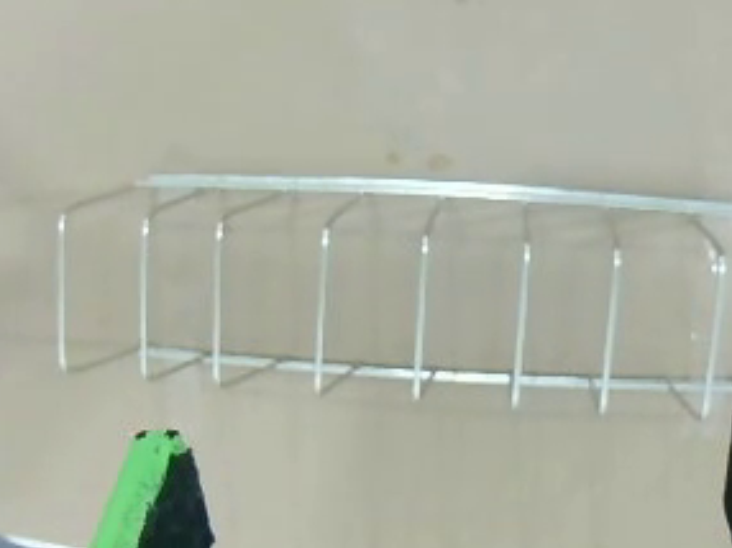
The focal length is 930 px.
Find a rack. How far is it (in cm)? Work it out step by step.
Pixel: (556, 234)
Edges: (424, 396), (440, 179)
Size in pixels = √((440 − 424)² + (396 − 179)²) = 218 px
Actual size ≈ 10.7 cm
Depth = focal length × actual size ÷ size in pixels = 930 × 10.7 ÷ 218 = 45.6 cm
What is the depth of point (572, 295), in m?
0.44
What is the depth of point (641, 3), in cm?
43.1
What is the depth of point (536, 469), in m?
0.45
